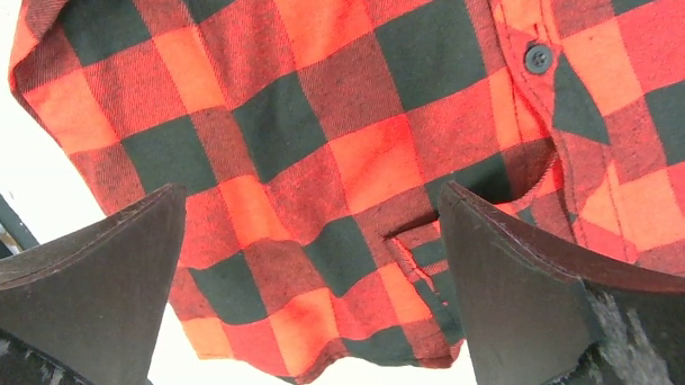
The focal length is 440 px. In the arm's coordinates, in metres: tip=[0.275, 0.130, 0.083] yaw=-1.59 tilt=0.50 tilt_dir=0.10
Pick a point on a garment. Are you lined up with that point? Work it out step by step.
Garment: pixel (308, 43)
Going straight down, the gripper lands at: (324, 128)
Gap right in the image ≈ -0.007 m
Gap up in the image ≈ 0.040 m
Image right, in the arm's axes = (cos(yaw), sin(yaw)) = (cos(-1.59), sin(-1.59)) = (-0.019, -1.000)
Image up, in the arm's axes = (-sin(yaw), cos(yaw)) = (1.000, -0.019)
Move = gap right × image right + gap up × image up = -0.007 × (-0.019, -1.000) + 0.040 × (1.000, -0.019) = (0.040, 0.006) m
Goal = tip + move = (0.275, 0.130) + (0.040, 0.006) = (0.315, 0.136) m
Length of the move = √(0.040² + 0.006²) = 0.040 m
Lined up (within 0.02 m)? 0.040 ≥ 0.02, so no
